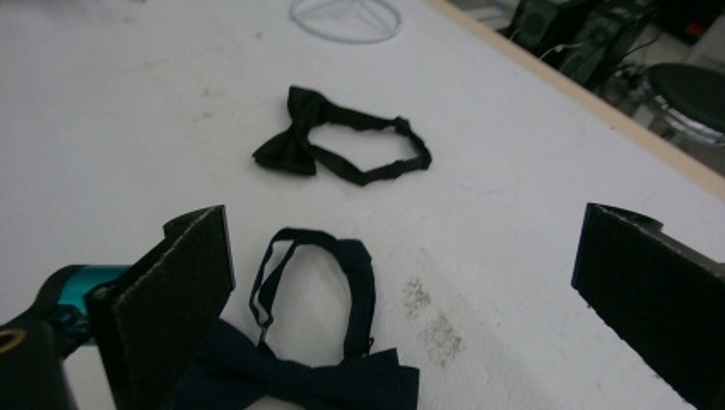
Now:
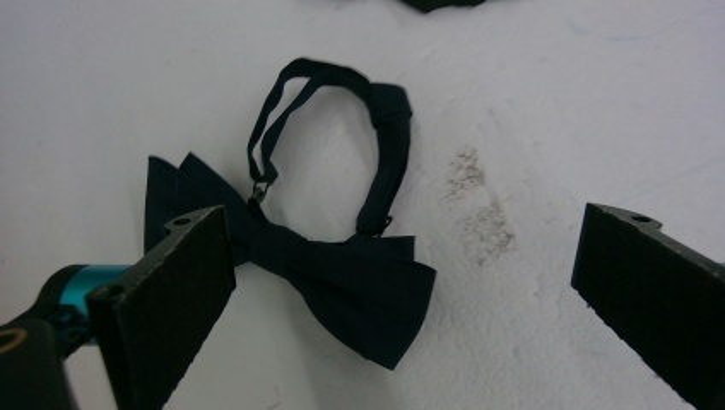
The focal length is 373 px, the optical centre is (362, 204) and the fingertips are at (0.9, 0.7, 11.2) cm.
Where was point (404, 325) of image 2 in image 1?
out of view
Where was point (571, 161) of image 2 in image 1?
[484, 277]
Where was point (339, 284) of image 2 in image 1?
[347, 399]
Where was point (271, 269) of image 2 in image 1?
[286, 398]
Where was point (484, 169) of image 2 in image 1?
[428, 292]
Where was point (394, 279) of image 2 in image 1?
[389, 383]
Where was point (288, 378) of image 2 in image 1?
out of view
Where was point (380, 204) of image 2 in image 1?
[363, 328]
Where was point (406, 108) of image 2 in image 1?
[366, 255]
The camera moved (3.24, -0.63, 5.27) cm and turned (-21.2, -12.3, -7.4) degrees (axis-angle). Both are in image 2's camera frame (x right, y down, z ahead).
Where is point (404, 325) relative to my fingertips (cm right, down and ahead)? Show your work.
Same point in image 1: out of view, so can't triangulate
Estimated depth ≈ 13.9 cm
Right of the camera = (x - centre x) * depth / focal length = (404 - 362) * 13.9 / 373 = 1.6 cm
Down from the camera = (y - centre y) * depth / focal length = (325 - 204) * 13.9 / 373 = 4.5 cm
Offset = (right, down, depth) - fingertips = (1.6, 4.5, 13.9) - (0.9, 0.7, 11.2) = (0.7, 3.8, 2.7) cm
Is that point where the fingertips would close? no
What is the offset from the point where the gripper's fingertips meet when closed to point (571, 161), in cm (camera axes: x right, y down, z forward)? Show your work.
Same point in image 1: (484, 277)
Lens distortion: small
Corrected for the turn = (484, 277) rotated by (21.2, 12.3, 7.4) degrees = (577, 160)
Disparity in x = 577 - 571 = 6 px, too small to triangulate
Estimated depth ≈ 17.4 cm
Right of the camera = (x - centre x) * depth / focal length = (571 - 362) * 17.4 / 373 = 9.7 cm
Down from the camera = (y - centre y) * depth / focal length = (161 - 204) * 17.4 / 373 = -2.0 cm
Offset = (right, down, depth) - fingertips = (9.7, -2.0, 17.4) - (0.9, 0.7, 11.2) = (8.8, -2.7, 6.2) cm
Is that point where the fingertips would close? no
